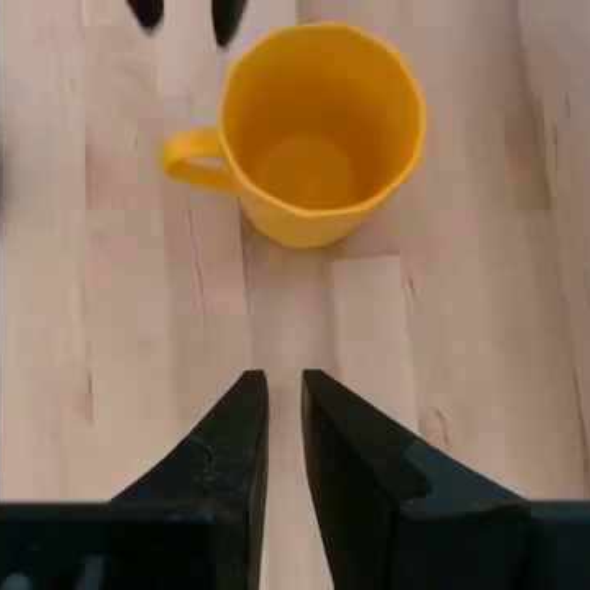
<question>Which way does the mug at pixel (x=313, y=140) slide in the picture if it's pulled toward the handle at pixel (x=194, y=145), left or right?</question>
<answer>left</answer>
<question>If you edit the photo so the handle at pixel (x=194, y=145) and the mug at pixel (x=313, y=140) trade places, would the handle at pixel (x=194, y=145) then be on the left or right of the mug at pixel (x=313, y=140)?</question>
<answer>right</answer>
